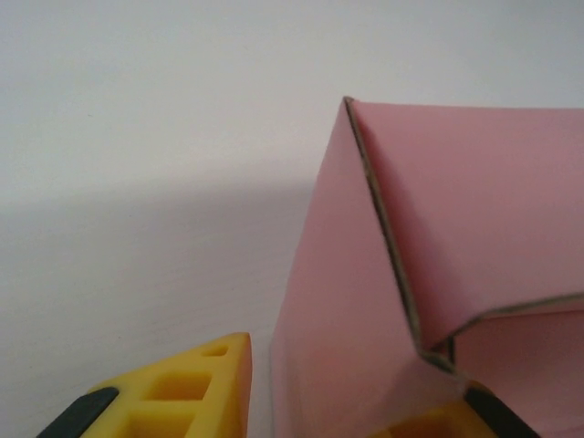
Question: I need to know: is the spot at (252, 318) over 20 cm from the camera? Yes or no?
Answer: no

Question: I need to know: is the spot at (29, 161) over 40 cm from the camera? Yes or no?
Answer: no

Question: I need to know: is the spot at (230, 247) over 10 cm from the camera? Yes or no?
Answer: yes

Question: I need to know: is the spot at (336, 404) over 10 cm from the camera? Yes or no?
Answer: no

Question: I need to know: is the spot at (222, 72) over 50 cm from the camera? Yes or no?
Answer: no

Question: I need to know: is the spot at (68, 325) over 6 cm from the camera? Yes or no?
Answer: yes

